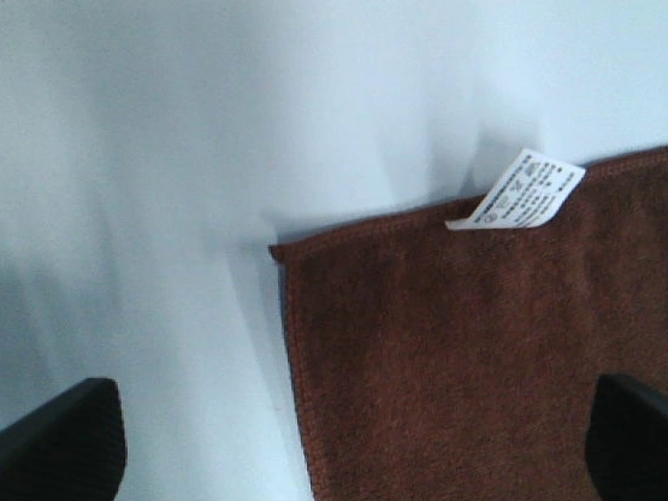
For alignment with the dark reddish-brown towel at pixel <449, 352>, the direction of travel is right.
Projected onto the approach axis, the distance from the fingertips to the dark reddish-brown towel at pixel <449, 352> comes to 0.063 meters.
